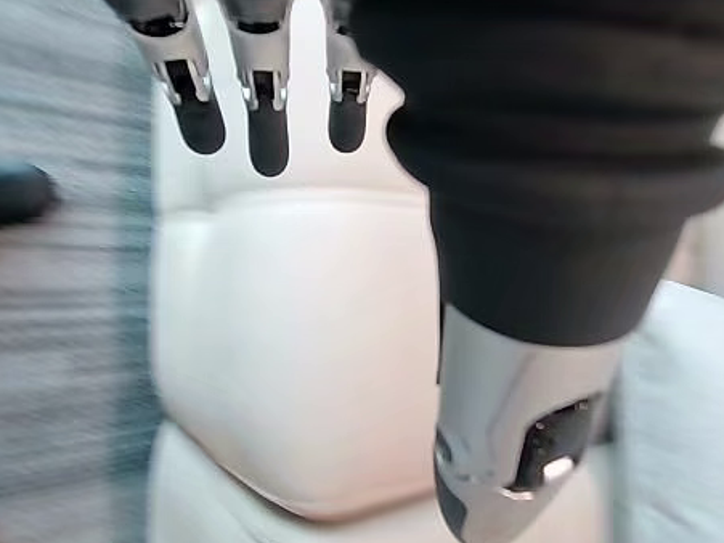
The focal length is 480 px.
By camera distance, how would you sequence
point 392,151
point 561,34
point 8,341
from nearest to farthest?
point 561,34, point 392,151, point 8,341

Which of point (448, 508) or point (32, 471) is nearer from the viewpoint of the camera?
point (448, 508)

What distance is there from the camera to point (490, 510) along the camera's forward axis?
0.089 m

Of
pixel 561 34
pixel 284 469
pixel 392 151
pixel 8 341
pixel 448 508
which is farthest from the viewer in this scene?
pixel 8 341

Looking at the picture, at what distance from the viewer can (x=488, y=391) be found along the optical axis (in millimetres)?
77

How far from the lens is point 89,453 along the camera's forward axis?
0.566 m

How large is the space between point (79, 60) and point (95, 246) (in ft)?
0.741

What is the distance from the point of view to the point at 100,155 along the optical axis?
576 millimetres

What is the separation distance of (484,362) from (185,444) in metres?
0.446

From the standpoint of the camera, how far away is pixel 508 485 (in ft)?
0.281

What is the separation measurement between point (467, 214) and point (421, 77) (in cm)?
1.9

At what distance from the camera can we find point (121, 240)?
0.589 metres

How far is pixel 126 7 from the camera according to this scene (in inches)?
3.70

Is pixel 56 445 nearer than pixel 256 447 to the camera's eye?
No

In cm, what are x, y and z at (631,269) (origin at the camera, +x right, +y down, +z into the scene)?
(3.4, 0.0, 6.4)

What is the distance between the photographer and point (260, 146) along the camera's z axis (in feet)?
0.555

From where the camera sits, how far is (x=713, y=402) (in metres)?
0.391

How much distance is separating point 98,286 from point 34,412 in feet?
0.500

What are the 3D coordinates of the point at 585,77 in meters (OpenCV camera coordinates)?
(0.025, -0.022, 0.054)

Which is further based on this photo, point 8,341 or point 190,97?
point 8,341

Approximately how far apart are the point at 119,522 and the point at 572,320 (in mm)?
676

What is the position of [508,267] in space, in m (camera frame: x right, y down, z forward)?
(0.020, -0.001, 0.066)

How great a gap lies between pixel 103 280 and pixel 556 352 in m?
0.613
